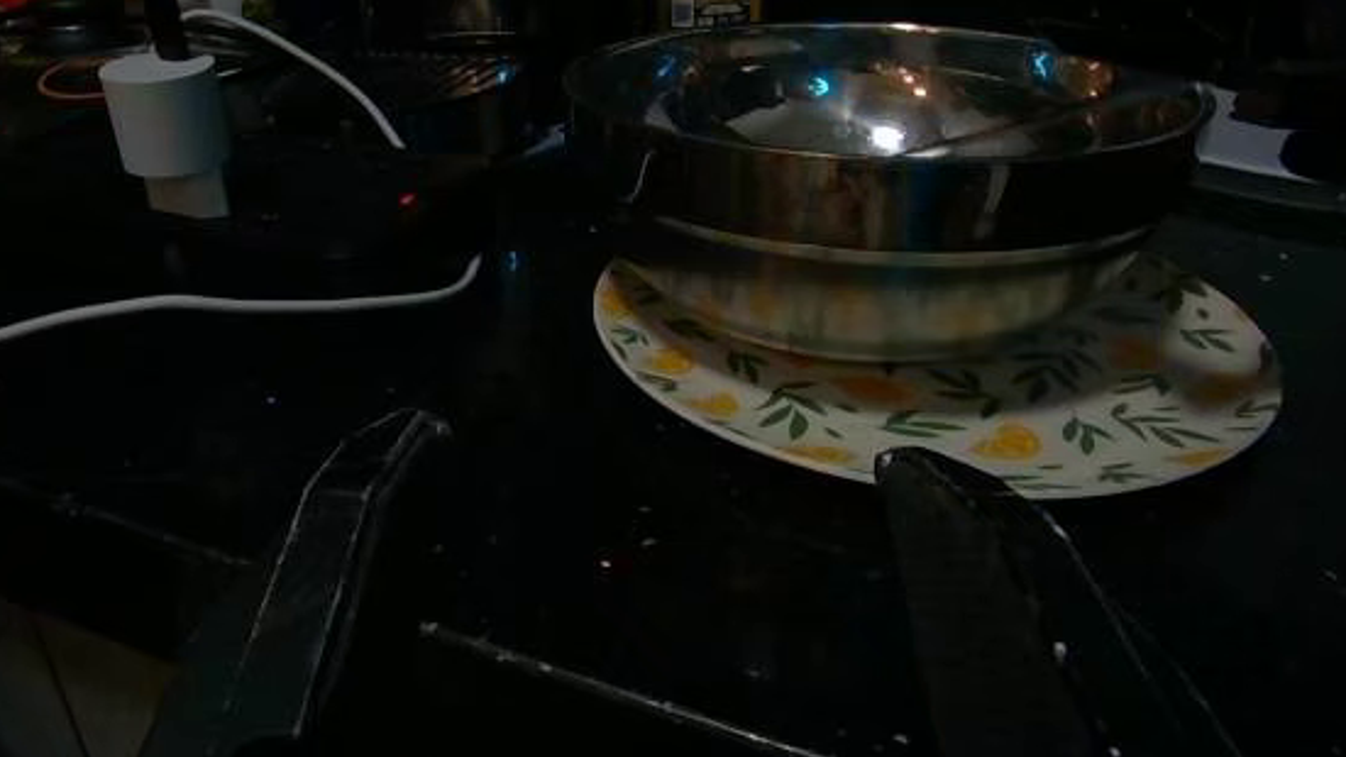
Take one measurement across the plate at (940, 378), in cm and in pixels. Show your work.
Actual size ≈ 16.7 cm
Edge pixels: (636, 381), (1279, 375)
Size in pixels = √((1279 - 636)² + (381 - 375)²) = 643 px
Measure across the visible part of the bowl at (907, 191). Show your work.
Actual size ≈ 14.0 cm
Edge pixels: (604, 191), (1183, 191)
Size in pixels = 1183 - 604 = 579 px
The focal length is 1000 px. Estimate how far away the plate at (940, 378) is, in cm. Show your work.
Distance from the camera = focal length · actual size / size in pixels = 1000 · 16.7 / 643 = 26.0 cm
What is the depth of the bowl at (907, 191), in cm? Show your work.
Distance from the camera = focal length · actual size / size in pixels = 1000 · 14.0 / 579 = 24.2 cm
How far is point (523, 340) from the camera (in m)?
0.306
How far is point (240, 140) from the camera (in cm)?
38.8
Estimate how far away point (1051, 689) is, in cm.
7.3
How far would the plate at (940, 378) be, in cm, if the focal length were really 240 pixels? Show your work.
Distance from the camera = focal length · actual size / size in pixels = 240 · 16.7 / 643 = 6.2 cm
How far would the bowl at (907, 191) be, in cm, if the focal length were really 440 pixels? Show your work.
Distance from the camera = focal length · actual size / size in pixels = 440 · 14.0 / 579 = 10.6 cm
